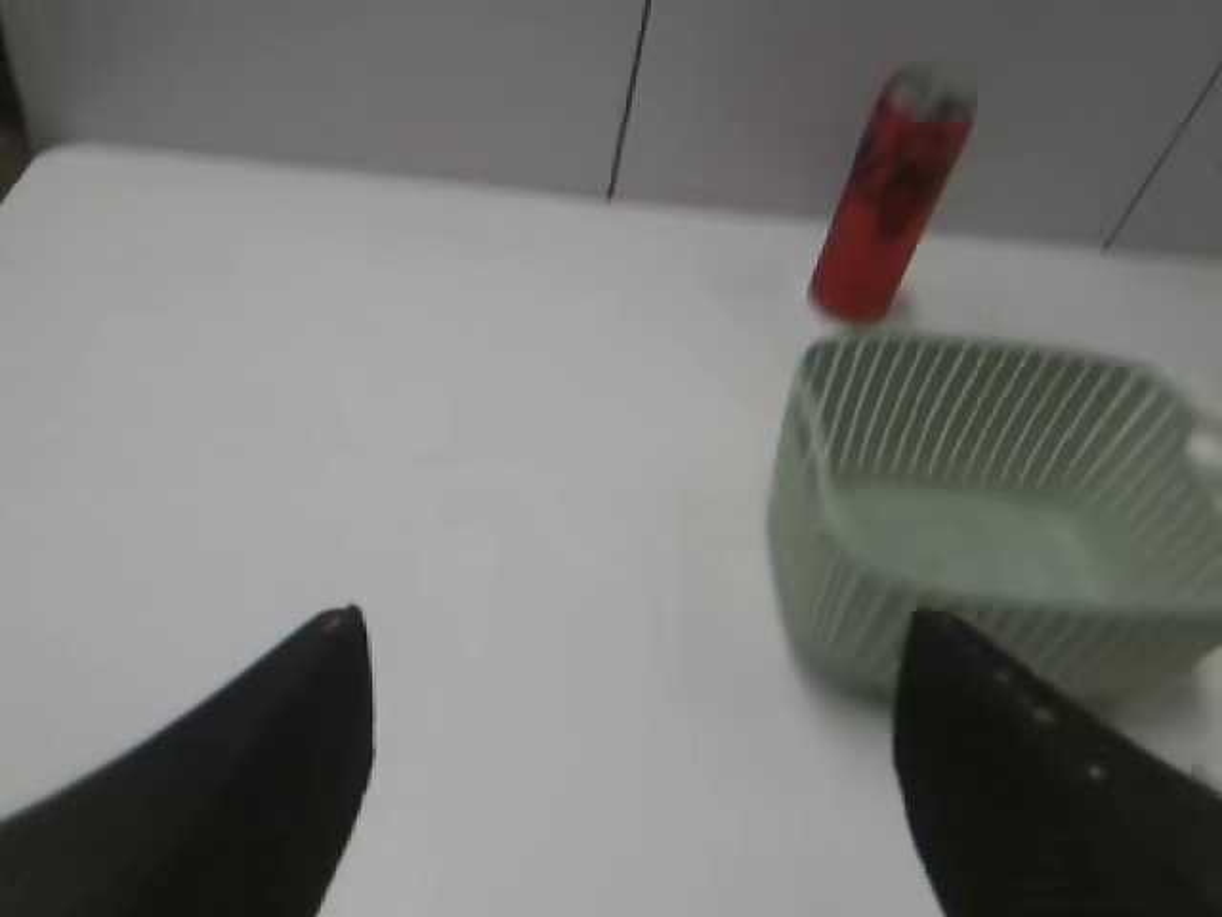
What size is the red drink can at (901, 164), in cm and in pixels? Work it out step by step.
Real size ≈ 16.4 cm
Opposite edges: (834, 318), (938, 82)
Size in pixels = √((938 − 834)² + (318 − 82)²) = 258 px
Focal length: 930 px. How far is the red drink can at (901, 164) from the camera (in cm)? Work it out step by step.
Depth = focal length × real size ÷ size in pixels = 930 × 16.4 ÷ 258 = 59.1 cm
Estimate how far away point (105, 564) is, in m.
0.43
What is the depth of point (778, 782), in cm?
40.1
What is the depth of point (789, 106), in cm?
69.8
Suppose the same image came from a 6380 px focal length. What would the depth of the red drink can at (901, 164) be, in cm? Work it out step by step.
Depth = focal length × real size ÷ size in pixels = 6380 × 16.4 ÷ 258 = 405.6 cm
